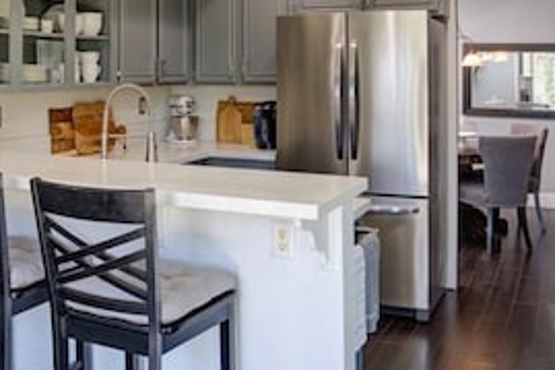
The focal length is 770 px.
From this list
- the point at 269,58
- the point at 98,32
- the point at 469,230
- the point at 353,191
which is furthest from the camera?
the point at 469,230

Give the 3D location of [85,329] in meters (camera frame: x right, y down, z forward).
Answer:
(-0.57, 0.43, 2.26)

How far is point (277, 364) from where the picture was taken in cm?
257

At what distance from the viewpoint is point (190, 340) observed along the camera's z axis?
8.20 ft

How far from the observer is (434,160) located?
15.7 feet

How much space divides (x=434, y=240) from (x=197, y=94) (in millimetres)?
2111

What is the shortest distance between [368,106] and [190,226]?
218cm

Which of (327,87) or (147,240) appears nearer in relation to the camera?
(147,240)

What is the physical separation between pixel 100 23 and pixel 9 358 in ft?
8.07

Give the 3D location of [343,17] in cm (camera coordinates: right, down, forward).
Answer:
(38, -98, 454)

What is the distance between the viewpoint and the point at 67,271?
224 cm

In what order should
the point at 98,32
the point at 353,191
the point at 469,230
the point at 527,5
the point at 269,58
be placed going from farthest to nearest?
the point at 527,5 > the point at 469,230 > the point at 269,58 > the point at 98,32 > the point at 353,191

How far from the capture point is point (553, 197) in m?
8.84

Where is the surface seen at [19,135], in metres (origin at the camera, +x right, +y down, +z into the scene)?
(-1.48, -0.28, 4.28)

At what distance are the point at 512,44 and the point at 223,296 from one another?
23.9 ft

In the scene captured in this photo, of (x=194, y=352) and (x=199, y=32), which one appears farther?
(x=199, y=32)

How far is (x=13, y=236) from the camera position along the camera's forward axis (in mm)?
2948

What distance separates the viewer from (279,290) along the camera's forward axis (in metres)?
2.53

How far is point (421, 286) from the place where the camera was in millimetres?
4679

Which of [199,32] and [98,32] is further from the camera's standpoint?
[199,32]

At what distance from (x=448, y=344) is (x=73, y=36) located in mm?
2622

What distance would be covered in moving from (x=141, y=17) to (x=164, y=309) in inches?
117

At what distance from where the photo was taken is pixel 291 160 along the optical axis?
187 inches
